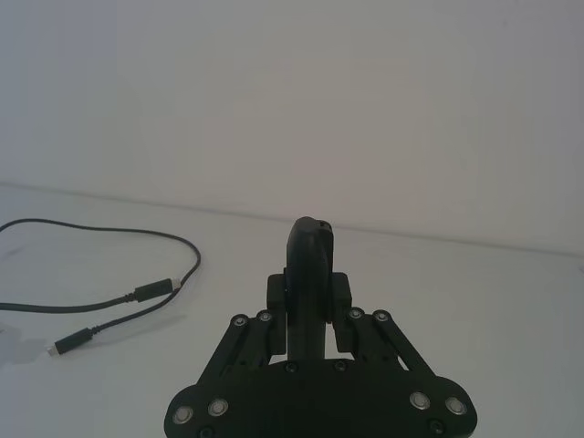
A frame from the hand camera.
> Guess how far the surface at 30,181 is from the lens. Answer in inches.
29.0in
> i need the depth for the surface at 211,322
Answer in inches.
13.8in
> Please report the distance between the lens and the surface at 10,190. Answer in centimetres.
69.9cm
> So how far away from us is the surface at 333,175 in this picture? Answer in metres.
0.540m
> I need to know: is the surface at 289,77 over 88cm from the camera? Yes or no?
no
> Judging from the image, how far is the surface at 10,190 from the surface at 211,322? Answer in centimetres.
61.1cm
